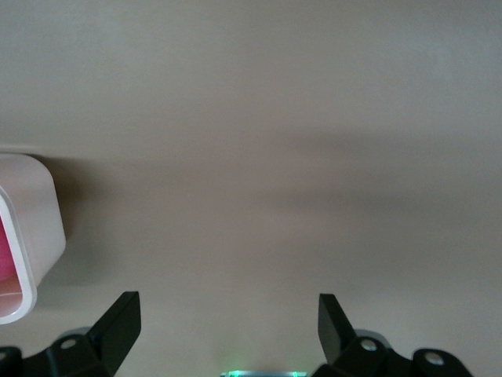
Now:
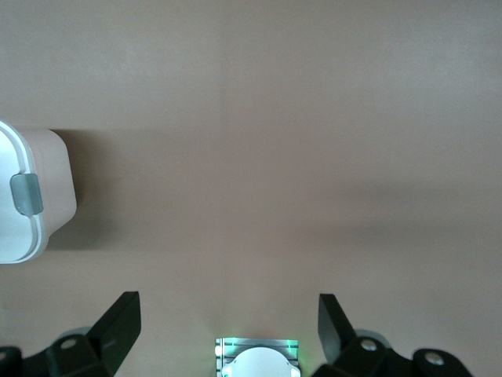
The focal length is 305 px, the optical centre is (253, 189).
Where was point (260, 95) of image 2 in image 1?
[286, 126]
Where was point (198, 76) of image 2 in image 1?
[216, 101]
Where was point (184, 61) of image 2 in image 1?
[199, 83]
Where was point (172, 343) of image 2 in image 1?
[173, 376]
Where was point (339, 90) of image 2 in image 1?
[376, 125]
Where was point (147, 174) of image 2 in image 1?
[150, 209]
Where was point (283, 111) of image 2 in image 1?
[312, 145]
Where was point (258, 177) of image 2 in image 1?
[277, 214]
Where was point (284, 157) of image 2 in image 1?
[308, 195]
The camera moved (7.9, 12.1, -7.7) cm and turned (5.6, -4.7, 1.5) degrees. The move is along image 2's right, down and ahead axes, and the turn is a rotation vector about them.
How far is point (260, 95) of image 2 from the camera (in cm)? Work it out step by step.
Match in image 1: (286, 126)
Lens distortion: small
With the camera's turn undone = (286, 126) rotated by (-5.6, 4.7, -1.5) degrees = (310, 155)
Shift in y = 155 - 95 = 60 px
Pixels from centre = 155 - 189 = -34 px
Depth = (focal length * move down - pixels from centre * move ahead) / shift = (305 * 12.1 - (-34) * (-7.7)) / 60 = (3690.5 - 261.8) / 60 = 3428.7 / 60 = 57.1 cm
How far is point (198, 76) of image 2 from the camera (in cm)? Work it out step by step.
Match in image 1: (216, 101)
Lens distortion: small
With the camera's turn undone = (216, 101) rotated by (-5.6, 4.7, -1.5) degrees = (240, 134)
Shift in y = 134 - 76 = 58 px
Pixels from centre = 134 - 189 = -55 px
Depth = (focal length * move down - pixels from centre * move ahead) / shift = (305 * 12.1 - (-55) * (-7.7)) / 58 = (3690.5 - 423.5) / 58 = 3267 / 58 = 56.3 cm
